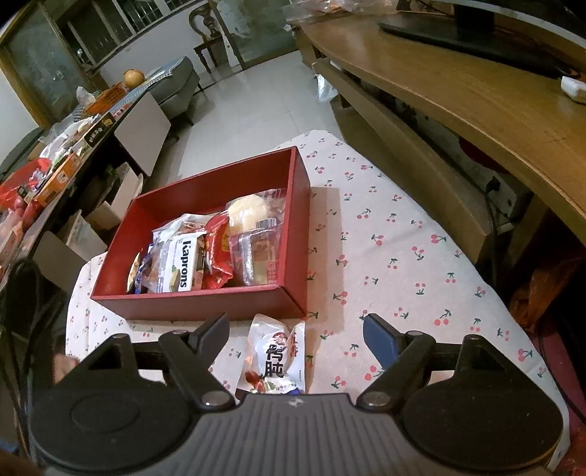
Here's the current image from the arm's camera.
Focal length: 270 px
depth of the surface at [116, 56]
237.3 centimetres

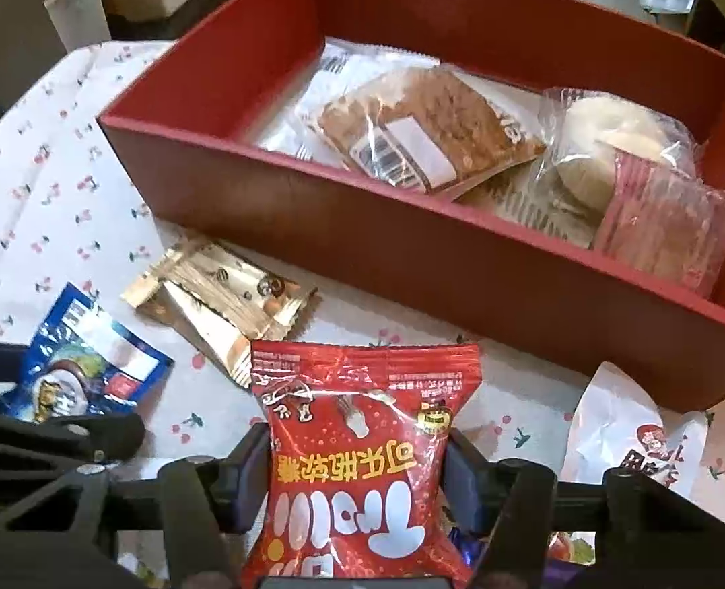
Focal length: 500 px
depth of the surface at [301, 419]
13.7 centimetres

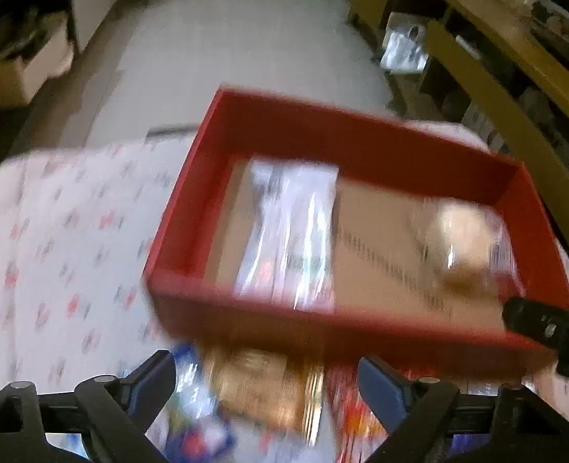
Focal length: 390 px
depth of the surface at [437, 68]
76.0 centimetres

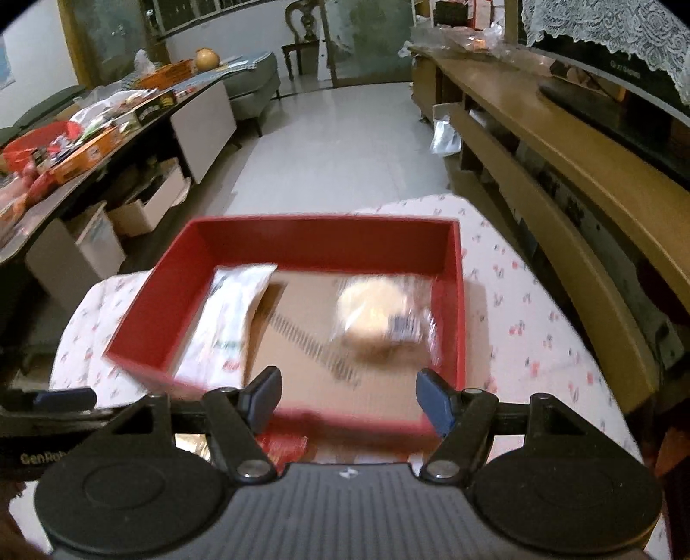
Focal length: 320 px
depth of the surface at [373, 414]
23.7 centimetres

